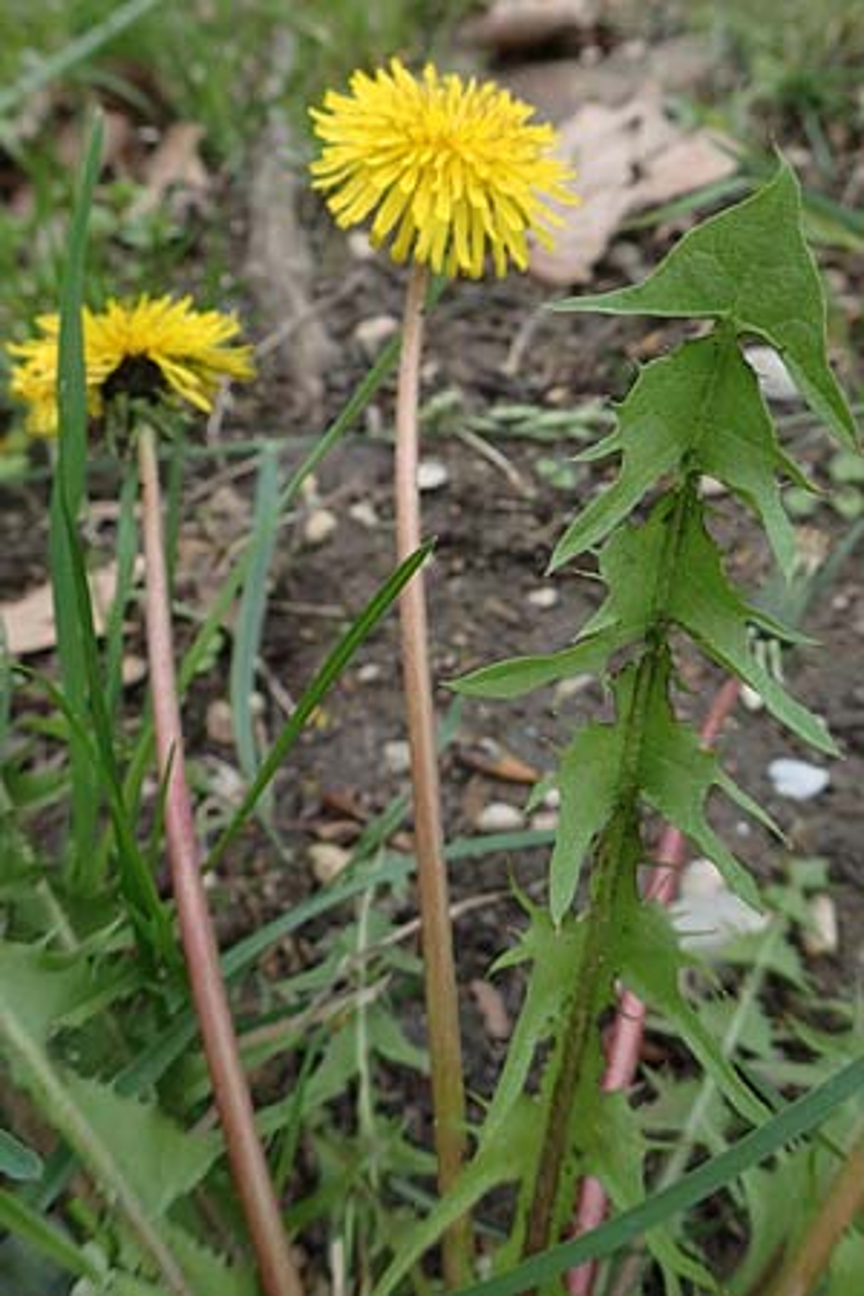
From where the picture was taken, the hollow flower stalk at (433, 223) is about 35.7cm away.
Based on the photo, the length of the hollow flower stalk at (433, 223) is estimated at 17.7cm.
